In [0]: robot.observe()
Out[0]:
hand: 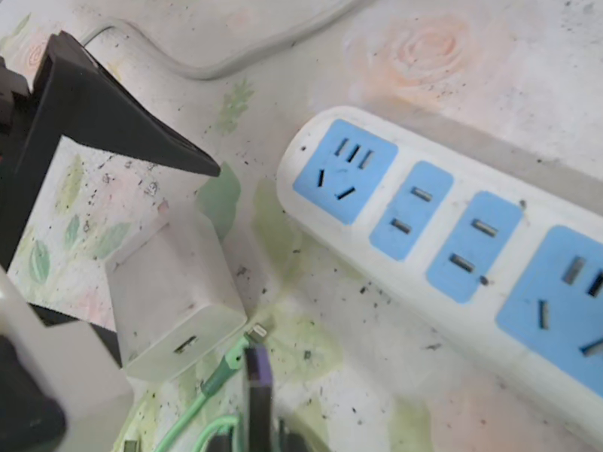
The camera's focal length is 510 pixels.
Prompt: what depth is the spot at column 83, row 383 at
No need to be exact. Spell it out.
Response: Eleven centimetres.

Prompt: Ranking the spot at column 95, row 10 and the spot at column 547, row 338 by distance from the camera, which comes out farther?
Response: The spot at column 95, row 10.

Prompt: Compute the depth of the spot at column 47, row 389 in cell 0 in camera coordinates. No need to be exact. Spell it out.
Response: Eleven centimetres.

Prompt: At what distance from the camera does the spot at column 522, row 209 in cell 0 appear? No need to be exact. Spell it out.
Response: Seventeen centimetres.

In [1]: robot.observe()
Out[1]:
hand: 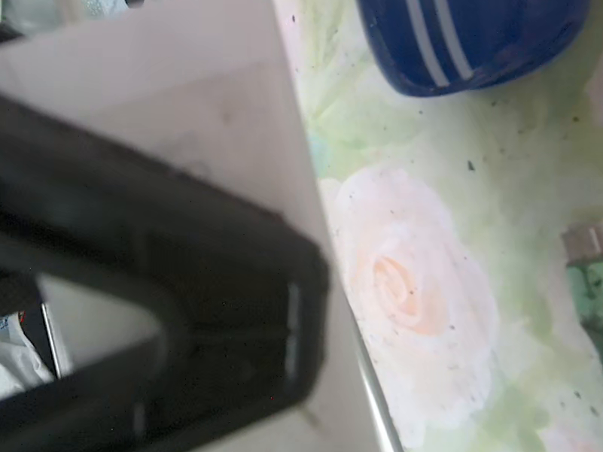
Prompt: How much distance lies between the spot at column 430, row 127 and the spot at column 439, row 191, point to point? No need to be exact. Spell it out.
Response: Two centimetres.

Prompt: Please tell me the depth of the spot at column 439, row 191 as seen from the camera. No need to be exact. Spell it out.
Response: Seventeen centimetres.

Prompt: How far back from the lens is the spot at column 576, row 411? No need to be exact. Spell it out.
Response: Fifteen centimetres.

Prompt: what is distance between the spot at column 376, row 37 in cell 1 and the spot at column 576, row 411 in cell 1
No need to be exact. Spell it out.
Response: Eleven centimetres.

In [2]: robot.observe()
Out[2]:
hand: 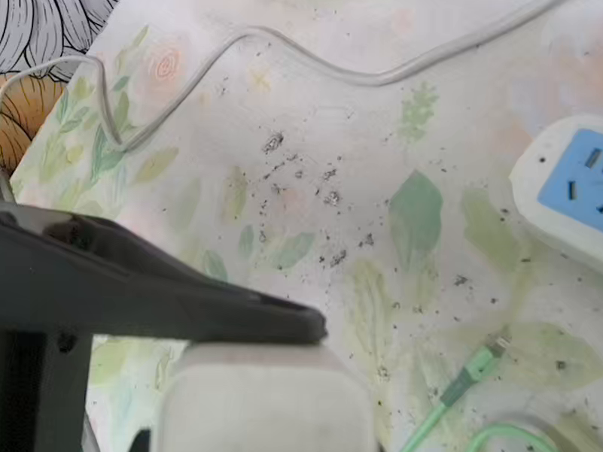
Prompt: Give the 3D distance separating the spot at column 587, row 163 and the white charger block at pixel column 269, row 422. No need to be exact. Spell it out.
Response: Nineteen centimetres.

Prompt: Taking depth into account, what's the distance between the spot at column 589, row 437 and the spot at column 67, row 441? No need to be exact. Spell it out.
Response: Twenty centimetres.

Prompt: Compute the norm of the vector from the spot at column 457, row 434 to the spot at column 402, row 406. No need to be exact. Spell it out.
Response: Three centimetres.

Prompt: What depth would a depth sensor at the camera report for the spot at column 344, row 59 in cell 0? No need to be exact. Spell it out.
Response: Twenty-six centimetres.

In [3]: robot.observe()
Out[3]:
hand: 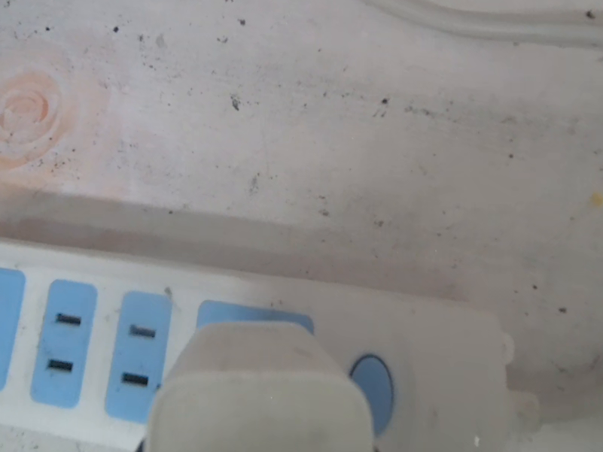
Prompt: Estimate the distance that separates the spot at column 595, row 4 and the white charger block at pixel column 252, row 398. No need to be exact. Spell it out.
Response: Nineteen centimetres.

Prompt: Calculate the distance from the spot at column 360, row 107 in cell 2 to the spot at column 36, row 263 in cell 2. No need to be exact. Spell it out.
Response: Twenty-seven centimetres.

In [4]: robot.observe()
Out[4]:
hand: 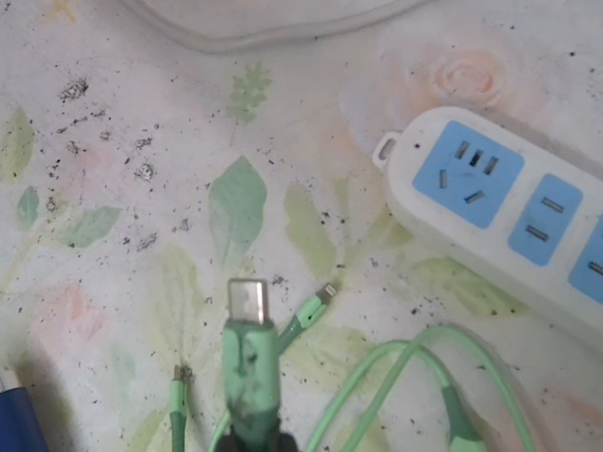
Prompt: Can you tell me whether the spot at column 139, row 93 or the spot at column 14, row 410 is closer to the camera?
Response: The spot at column 14, row 410.

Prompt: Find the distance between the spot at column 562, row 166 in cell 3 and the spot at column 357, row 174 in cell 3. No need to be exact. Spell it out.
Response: Seven centimetres.

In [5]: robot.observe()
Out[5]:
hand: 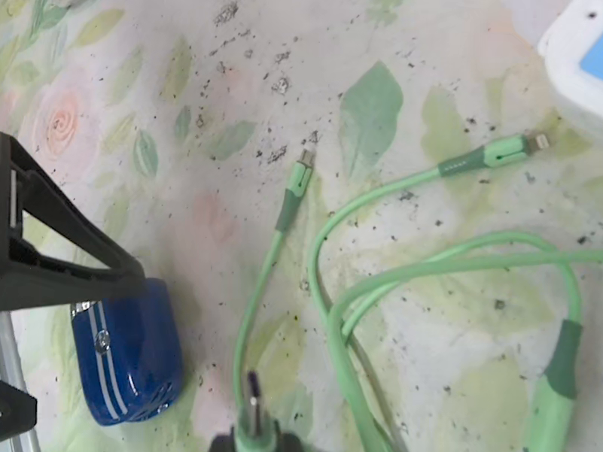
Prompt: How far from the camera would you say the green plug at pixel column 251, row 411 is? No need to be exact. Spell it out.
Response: Nine centimetres.

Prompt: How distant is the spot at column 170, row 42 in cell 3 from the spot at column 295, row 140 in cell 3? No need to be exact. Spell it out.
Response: Six centimetres.

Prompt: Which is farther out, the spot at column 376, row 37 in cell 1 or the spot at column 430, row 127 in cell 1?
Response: The spot at column 430, row 127 in cell 1.

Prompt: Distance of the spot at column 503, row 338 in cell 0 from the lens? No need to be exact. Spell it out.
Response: Sixteen centimetres.

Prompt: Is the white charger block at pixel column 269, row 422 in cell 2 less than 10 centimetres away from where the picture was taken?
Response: Yes.

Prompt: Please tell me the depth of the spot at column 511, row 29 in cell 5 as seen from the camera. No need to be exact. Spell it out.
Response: Twenty-one centimetres.

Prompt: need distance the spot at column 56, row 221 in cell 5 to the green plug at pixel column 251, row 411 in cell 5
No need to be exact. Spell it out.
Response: Fourteen centimetres.

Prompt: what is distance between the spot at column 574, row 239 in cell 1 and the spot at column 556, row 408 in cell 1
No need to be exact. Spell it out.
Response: Five centimetres.

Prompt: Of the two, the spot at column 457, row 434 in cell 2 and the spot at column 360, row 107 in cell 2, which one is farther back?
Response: The spot at column 360, row 107 in cell 2.

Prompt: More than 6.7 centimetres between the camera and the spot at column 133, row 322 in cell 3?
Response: Yes.

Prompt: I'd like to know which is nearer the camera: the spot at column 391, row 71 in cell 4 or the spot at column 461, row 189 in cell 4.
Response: The spot at column 461, row 189 in cell 4.

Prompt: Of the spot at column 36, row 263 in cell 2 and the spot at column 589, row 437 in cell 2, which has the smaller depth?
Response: The spot at column 36, row 263 in cell 2.

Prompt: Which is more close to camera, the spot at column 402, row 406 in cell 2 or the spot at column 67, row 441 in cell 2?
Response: The spot at column 67, row 441 in cell 2.

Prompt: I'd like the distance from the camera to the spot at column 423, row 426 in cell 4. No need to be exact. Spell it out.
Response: Twenty-three centimetres.

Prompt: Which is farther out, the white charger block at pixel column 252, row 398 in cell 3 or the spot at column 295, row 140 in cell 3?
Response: The spot at column 295, row 140 in cell 3.

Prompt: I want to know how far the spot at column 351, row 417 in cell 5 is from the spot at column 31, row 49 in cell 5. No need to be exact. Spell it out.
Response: Thirty-nine centimetres.

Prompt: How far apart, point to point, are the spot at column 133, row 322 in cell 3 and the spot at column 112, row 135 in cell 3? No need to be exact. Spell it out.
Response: Seven centimetres.

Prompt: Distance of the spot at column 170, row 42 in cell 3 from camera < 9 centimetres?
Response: No.

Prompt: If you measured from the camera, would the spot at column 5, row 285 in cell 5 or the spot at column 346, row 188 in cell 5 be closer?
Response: The spot at column 5, row 285 in cell 5.

